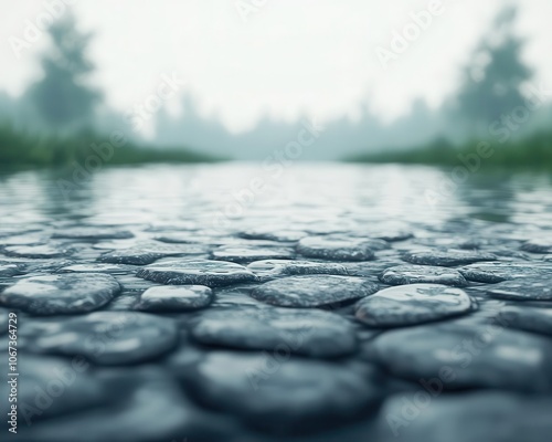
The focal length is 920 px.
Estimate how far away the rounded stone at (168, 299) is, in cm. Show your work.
Edge pixels: (138, 298), (212, 298)
Actual span ≈ 5.4 cm
Apparent span = 212 - 138 = 74 px
Distance from the camera = focal length × actual span / apparent span = 920 × 5.4 / 74 = 67.1 cm
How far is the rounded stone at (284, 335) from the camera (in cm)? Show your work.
Edge pixels: (191, 323), (357, 341)
Actual span ≈ 10.8 cm
Apparent span = √((357 - 191)² + (341 - 323)²) = 167 px
Distance from the camera = focal length × actual span / apparent span = 920 × 10.8 / 167 = 59.5 cm
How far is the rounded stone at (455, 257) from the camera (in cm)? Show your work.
Edge pixels: (402, 258), (497, 258)
Actual span ≈ 8.6 cm
Apparent span = 497 - 402 = 95 px
Distance from the camera = focal length × actual span / apparent span = 920 × 8.6 / 95 = 83.3 cm
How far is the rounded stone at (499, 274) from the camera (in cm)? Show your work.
Edge pixels: (460, 273), (551, 271)
Actual span ≈ 7.5 cm
Apparent span = √((551 - 460)² + (273 - 271)²) = 91 px
Distance from the camera = focal length × actual span / apparent span = 920 × 7.5 / 91 = 75.8 cm
